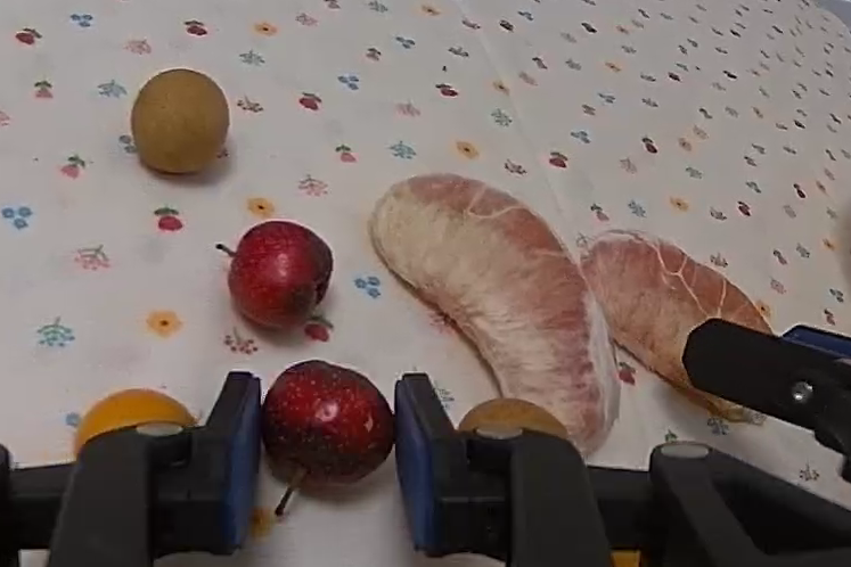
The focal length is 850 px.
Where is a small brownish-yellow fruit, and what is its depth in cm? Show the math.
Location: (179, 114)
Edges: (179, 68), (179, 173)
Size in the image = 173 − 68 = 105 px
True size ≈ 2.6 cm
Distance = focal length × true size / size in the image = 850 × 2.6 / 105 = 21.0 cm
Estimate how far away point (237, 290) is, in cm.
18.3
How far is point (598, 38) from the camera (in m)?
0.373
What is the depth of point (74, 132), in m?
0.216
